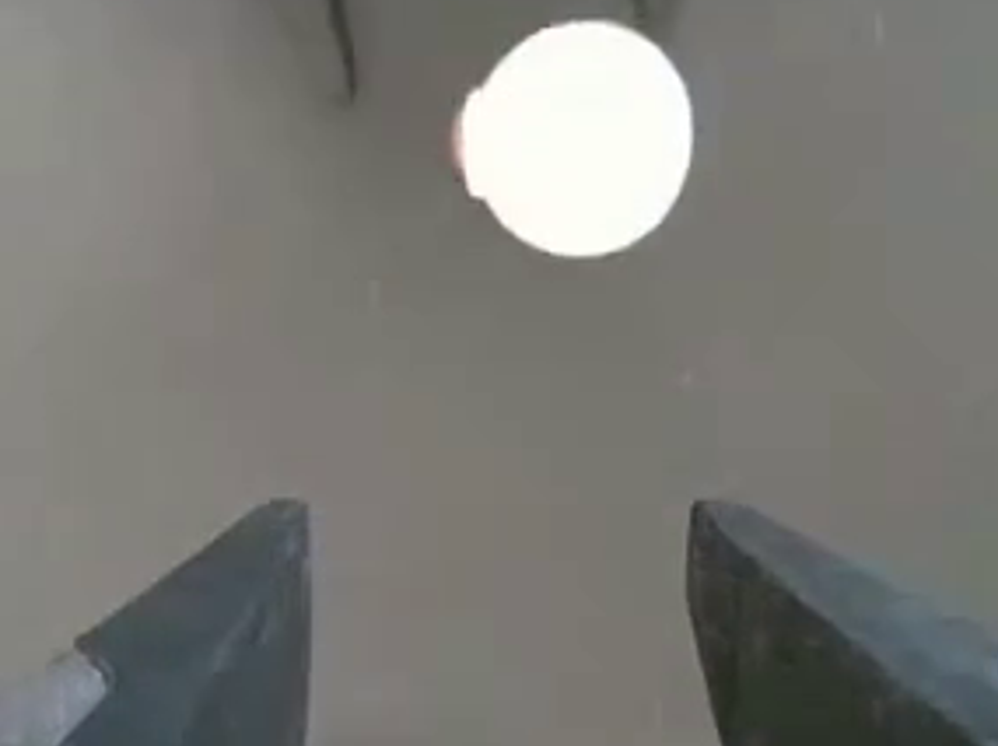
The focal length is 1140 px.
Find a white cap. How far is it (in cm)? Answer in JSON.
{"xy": [583, 141], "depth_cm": 14.0}
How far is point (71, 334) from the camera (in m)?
0.201
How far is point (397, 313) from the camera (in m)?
0.203
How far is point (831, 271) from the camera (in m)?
0.206
